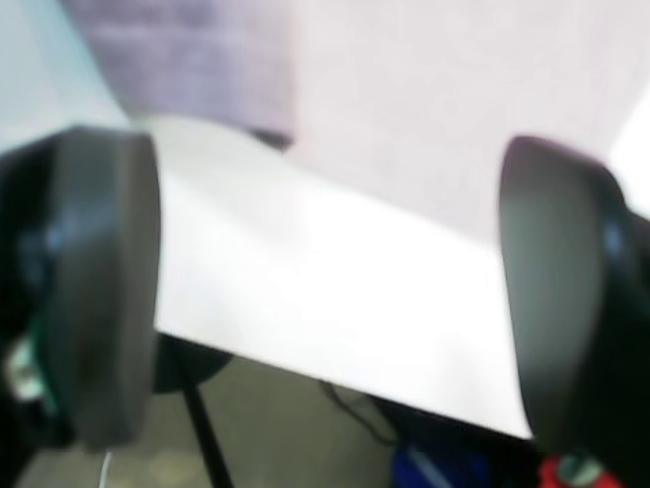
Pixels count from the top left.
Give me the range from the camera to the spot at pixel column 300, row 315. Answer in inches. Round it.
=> 7
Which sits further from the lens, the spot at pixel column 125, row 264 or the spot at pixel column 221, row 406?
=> spot at pixel column 221, row 406
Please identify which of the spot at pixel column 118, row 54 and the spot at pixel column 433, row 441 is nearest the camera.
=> spot at pixel column 118, row 54
